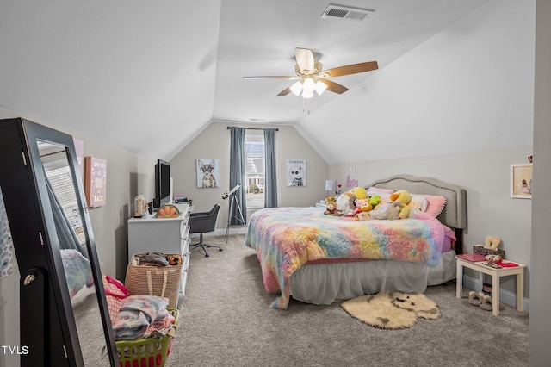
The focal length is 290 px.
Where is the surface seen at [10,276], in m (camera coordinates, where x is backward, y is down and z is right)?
(-1.17, 0.38, -1.08)

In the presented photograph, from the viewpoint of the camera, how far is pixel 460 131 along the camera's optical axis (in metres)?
3.25

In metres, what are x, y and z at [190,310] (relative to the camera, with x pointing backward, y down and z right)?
(-2.74, 1.21, -0.81)

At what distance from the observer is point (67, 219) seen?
1179mm

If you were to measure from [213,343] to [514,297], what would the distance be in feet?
9.25

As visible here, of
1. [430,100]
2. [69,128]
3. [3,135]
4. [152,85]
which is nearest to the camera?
[3,135]

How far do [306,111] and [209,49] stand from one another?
10.3 ft

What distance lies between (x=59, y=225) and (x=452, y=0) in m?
2.72

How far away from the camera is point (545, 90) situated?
1044 millimetres

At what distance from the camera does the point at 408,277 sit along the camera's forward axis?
3.11m

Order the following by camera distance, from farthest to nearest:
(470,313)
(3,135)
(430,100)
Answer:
1. (430,100)
2. (470,313)
3. (3,135)

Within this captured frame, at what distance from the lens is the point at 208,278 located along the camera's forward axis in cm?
359

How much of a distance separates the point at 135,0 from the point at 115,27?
0.15 meters

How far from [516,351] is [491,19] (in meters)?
2.45

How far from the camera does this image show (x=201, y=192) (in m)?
6.11

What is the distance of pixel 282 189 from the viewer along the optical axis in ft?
21.8

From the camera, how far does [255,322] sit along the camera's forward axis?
8.22ft

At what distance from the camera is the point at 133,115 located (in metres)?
2.42

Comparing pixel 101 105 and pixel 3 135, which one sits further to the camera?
pixel 101 105

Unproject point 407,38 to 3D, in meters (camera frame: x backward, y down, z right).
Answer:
(-2.64, -1.33, 1.21)

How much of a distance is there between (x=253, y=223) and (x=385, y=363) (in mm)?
2662

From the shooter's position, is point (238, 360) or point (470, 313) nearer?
point (238, 360)

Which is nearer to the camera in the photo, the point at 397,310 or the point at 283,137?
the point at 397,310
